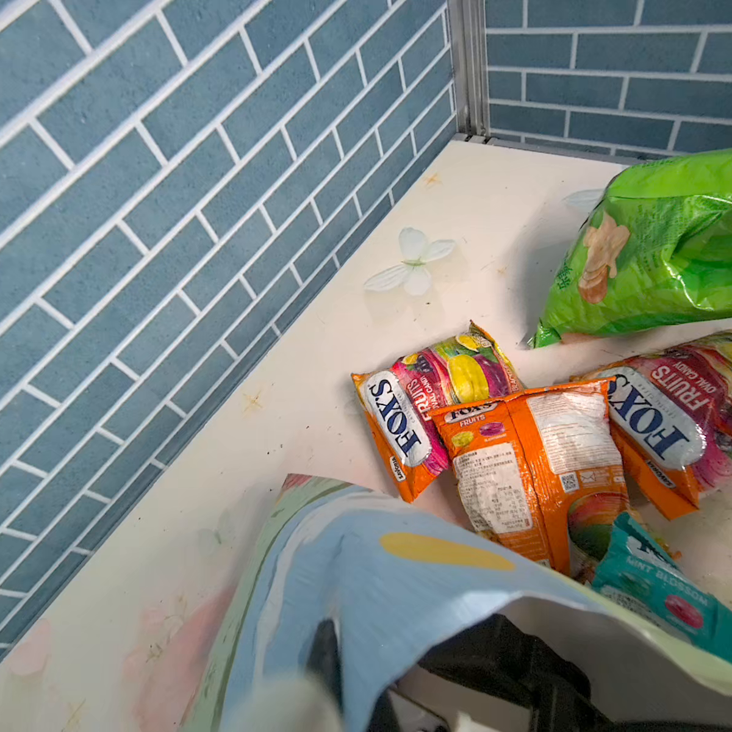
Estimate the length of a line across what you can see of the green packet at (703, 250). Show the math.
Physical size: about 11.4 cm
Opposite edges: (689, 155), (714, 318)
Apparent size = sqrt((714 - 689)^2 + (318 - 155)^2) = 165 px
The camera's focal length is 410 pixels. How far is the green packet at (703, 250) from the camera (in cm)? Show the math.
Distance from the camera = focal length * physical size / apparent size = 410 * 11.4 / 165 = 28.3 cm
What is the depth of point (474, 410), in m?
0.337
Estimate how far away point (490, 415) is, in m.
0.327
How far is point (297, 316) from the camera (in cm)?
56.6
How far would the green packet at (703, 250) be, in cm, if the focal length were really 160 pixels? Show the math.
Distance from the camera = focal length * physical size / apparent size = 160 * 11.4 / 165 = 11.1 cm
